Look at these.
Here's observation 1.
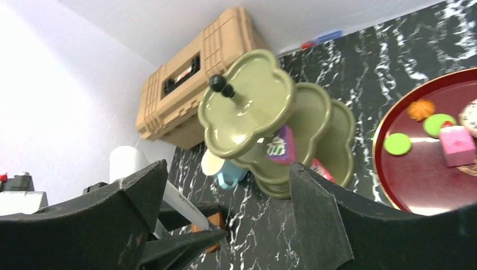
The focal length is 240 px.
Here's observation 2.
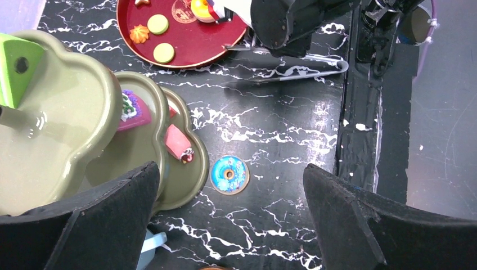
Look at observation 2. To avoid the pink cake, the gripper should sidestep right.
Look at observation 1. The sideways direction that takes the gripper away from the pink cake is left.
